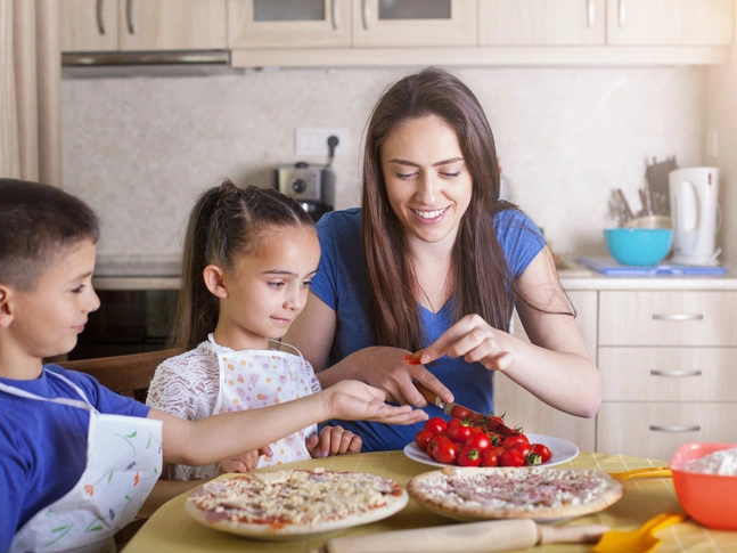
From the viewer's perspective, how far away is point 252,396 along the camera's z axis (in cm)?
148

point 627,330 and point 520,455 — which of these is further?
point 627,330

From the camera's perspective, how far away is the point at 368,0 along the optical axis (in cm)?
308

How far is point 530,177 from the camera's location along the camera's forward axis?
3.43 meters

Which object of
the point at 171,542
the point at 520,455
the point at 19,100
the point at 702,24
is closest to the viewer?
the point at 171,542

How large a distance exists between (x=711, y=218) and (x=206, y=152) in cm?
193

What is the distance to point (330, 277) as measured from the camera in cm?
176

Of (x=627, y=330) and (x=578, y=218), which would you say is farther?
(x=578, y=218)

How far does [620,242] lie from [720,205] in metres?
0.48

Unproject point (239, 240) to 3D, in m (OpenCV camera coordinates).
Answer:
(-0.22, -0.06, 1.49)

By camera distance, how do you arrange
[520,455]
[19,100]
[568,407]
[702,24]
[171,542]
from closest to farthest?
[171,542] → [520,455] → [568,407] → [19,100] → [702,24]

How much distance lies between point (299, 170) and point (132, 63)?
710 mm

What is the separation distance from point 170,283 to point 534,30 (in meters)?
1.55

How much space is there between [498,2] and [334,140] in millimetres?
804

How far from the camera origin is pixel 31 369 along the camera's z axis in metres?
1.08

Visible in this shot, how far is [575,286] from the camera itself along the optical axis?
2871 millimetres

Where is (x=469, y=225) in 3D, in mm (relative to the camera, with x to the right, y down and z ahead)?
(196, -99, 1684)

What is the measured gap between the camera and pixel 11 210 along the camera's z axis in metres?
1.06

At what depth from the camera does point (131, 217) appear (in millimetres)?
3495

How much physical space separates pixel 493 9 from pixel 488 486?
237cm

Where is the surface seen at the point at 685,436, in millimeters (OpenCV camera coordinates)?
(1065, 536, 2929)

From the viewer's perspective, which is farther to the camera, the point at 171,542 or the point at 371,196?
the point at 371,196

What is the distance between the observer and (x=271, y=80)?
344 centimetres
